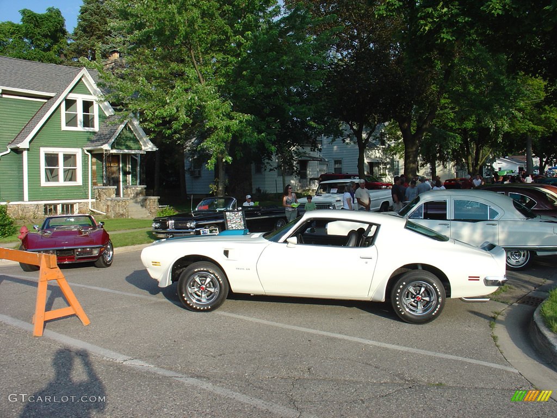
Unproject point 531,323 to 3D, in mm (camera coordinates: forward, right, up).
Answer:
(6500, 3333, -1510)

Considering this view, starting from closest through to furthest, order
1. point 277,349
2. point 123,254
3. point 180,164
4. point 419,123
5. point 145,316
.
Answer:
point 277,349
point 145,316
point 123,254
point 419,123
point 180,164

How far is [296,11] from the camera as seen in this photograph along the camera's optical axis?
20125mm

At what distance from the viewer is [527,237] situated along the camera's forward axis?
384 inches

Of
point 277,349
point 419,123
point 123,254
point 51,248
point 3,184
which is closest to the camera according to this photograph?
point 277,349

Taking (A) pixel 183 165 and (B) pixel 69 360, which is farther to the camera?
(A) pixel 183 165

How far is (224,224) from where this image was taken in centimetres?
1456

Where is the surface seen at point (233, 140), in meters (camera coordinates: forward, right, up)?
(22.73, -2.10, 3.15)

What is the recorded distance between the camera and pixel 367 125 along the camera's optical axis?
1249 inches

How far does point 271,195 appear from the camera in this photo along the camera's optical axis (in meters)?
38.0

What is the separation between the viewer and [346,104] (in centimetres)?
2695

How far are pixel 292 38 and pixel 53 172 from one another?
13.6 m

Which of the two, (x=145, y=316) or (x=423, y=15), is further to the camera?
(x=423, y=15)

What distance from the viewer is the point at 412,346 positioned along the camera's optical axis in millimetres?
5766

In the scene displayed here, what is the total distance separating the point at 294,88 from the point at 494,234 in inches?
546

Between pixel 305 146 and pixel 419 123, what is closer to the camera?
pixel 419 123

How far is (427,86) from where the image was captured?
2591 centimetres

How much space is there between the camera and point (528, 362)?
538 centimetres

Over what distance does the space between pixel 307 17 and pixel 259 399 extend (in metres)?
18.7

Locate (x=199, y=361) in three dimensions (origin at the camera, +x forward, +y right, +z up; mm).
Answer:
(5191, -834, -1607)

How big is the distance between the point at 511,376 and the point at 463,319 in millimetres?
2041

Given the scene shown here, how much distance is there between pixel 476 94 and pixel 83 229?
20739 millimetres

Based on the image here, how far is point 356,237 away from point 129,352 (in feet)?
11.4
